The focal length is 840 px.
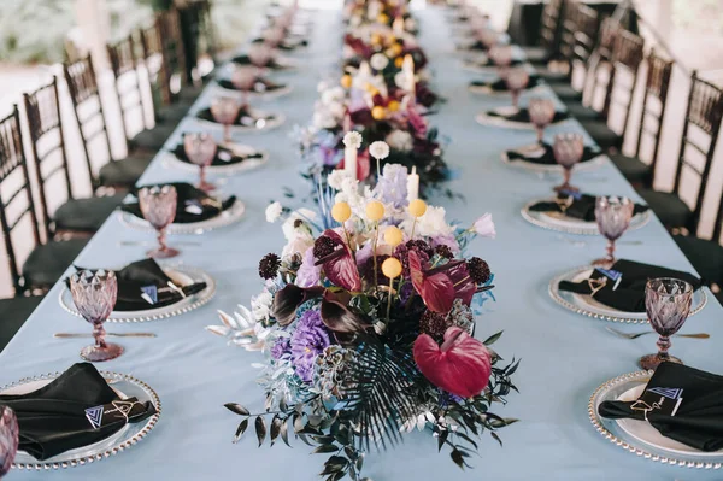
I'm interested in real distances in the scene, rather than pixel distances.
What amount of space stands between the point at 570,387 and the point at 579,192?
1014 millimetres

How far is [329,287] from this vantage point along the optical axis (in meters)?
1.38

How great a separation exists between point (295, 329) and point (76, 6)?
21.0 ft

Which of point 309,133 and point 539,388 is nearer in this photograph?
point 539,388

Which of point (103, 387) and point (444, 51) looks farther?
point (444, 51)

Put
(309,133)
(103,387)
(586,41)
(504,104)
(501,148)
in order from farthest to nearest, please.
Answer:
(586,41) > (504,104) > (501,148) > (309,133) > (103,387)

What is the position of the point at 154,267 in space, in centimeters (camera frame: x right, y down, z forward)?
(-46, 6, 186)

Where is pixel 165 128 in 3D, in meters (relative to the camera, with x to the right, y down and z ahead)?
(-0.99, -0.56, 4.21)

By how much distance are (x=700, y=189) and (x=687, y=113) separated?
1.02ft

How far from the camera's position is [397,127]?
239cm

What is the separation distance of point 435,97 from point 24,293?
1.60m

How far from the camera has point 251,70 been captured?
3.51 metres

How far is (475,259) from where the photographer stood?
4.39 feet

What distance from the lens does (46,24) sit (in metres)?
7.78

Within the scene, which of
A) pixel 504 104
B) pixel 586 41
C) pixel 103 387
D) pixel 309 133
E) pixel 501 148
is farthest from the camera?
pixel 586 41

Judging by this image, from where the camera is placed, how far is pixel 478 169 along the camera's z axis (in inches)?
108

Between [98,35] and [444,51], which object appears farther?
[98,35]

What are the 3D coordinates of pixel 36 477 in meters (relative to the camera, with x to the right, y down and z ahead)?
(-0.48, 0.35, 1.25)

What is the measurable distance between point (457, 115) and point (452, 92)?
1.46ft

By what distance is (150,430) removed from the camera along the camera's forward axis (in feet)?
4.42

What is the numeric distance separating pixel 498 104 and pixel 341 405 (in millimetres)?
2584

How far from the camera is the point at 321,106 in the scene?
97.8 inches

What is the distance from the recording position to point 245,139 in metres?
3.07
